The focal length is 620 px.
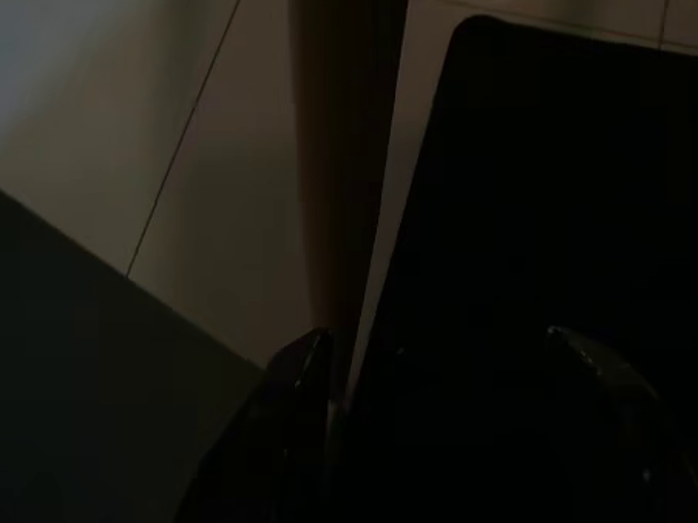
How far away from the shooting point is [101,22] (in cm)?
86.5

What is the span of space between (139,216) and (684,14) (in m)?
0.741

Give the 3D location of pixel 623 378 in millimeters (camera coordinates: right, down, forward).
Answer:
(39, 17, 87)

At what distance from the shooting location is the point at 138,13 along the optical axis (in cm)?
86.3

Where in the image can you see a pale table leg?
(342, 136)

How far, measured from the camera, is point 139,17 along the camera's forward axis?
33.94 inches

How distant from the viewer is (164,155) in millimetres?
795

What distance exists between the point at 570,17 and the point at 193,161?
0.516 m

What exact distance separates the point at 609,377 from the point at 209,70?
2.677 feet

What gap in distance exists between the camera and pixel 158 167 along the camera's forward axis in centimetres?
79.1

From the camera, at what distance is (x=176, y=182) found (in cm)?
78.1

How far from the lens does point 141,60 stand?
0.847m

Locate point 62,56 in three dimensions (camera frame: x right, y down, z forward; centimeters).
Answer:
(-37.5, -27.0, 86.1)

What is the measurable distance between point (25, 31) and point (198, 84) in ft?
0.833

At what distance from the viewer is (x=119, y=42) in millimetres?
857
